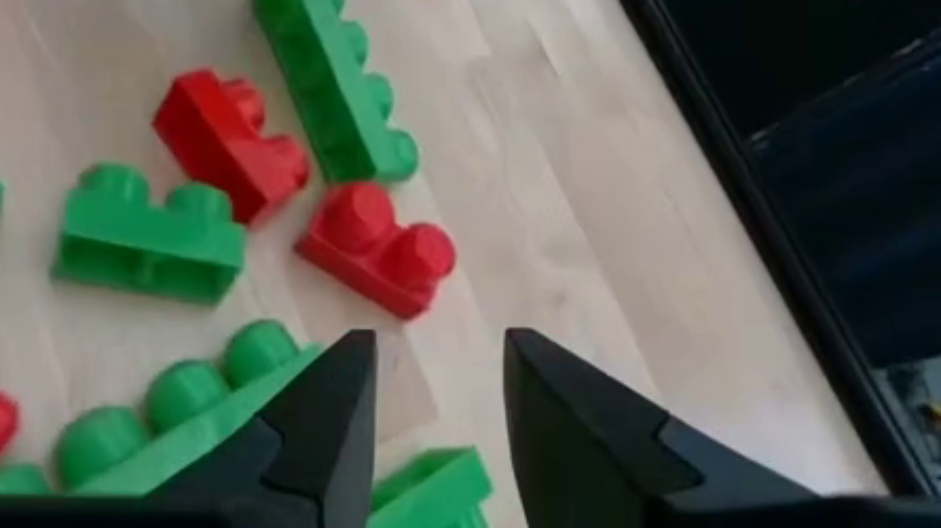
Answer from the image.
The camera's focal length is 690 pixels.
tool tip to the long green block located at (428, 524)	0.16 meters
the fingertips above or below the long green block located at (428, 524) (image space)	above
